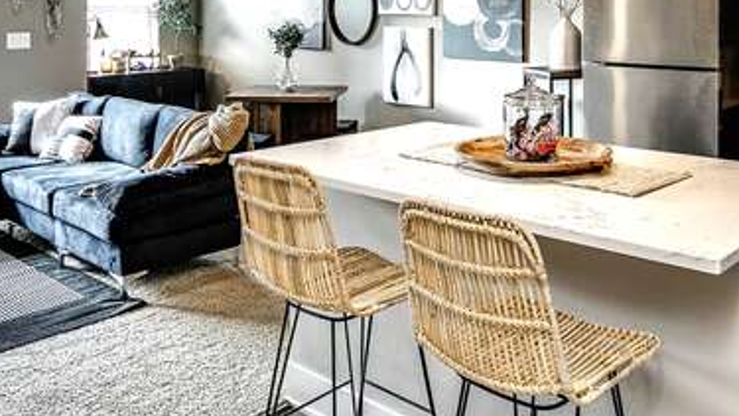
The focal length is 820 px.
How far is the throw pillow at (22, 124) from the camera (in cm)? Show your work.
Edges: (26, 101), (15, 155)
Real size ≈ 39.2 cm
Size in the image = sqrt((26 - 15)^2 + (155 - 101)^2) = 55 px
Depth = focal length * real size / size in the image = 820 * 39.2 / 55 = 584.4 cm
